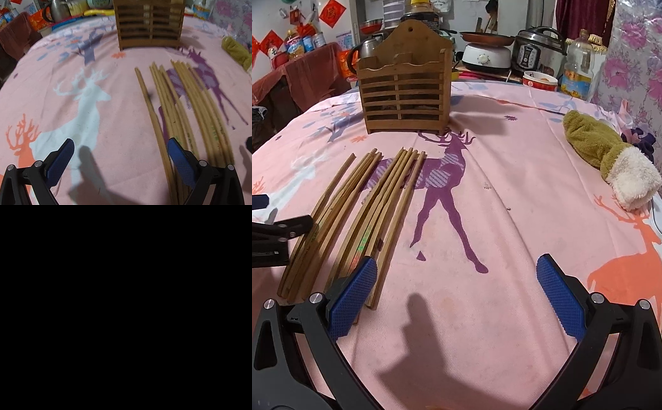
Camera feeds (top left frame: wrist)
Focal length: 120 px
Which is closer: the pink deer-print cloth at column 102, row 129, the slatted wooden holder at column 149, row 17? pink deer-print cloth
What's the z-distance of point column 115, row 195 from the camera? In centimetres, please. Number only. 8.7
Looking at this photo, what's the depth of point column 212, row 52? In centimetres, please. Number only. 23.3
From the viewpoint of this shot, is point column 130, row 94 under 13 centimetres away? no
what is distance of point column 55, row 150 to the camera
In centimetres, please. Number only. 11.4
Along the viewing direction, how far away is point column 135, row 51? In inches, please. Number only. 8.9
